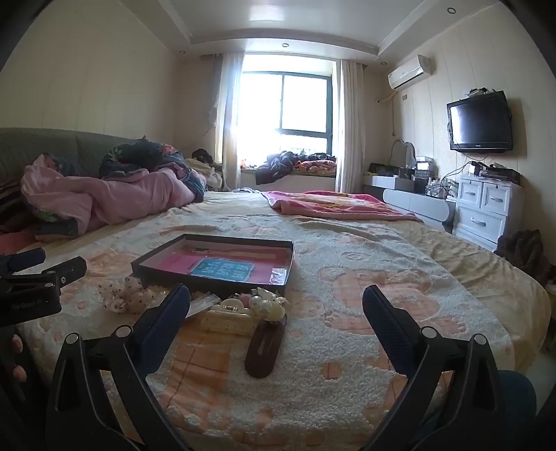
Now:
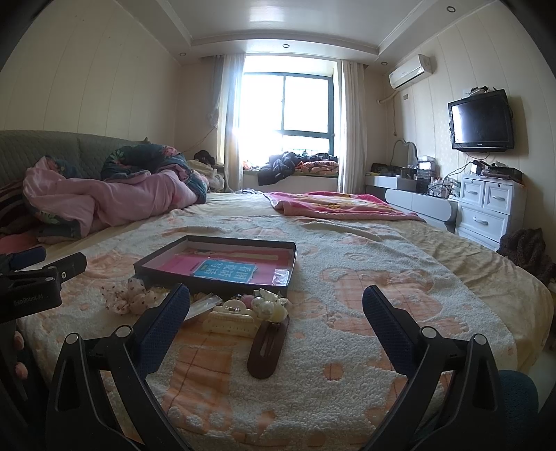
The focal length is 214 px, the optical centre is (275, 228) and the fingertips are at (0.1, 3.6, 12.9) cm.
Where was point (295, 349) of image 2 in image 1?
[293, 348]
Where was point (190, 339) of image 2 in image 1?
[188, 338]
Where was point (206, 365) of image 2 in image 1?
[204, 363]
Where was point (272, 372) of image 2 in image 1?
[270, 370]
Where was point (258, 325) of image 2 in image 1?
[256, 324]
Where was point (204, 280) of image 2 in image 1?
[202, 278]
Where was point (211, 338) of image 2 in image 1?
[209, 336]
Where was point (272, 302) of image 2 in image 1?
[269, 301]
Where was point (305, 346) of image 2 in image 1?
[303, 345]
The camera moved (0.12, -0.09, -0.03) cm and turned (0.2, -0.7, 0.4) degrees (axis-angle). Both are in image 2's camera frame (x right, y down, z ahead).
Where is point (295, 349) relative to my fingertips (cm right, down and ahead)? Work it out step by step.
Match in image 1: (293, 348)
Lens distortion: too large to triangulate
Depth ~ 21.7 cm
Right of the camera ~ 2.3 cm
Down from the camera ~ 14.0 cm
Offset = (right, down, depth) - fingertips = (2.3, 14.0, 21.7) - (0.1, 3.6, 12.9) = (2.2, 10.4, 8.8) cm
Would closing now pinch that exact spot? no
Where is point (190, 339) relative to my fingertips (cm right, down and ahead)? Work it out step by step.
Match in image 1: (188, 338)
Lens distortion: too large to triangulate
Depth ~ 22.2 cm
Right of the camera ~ -10.5 cm
Down from the camera ~ 13.8 cm
Offset = (right, down, depth) - fingertips = (-10.5, 13.8, 22.2) - (0.1, 3.6, 12.9) = (-10.6, 10.2, 9.3) cm
Would closing now pinch that exact spot? no
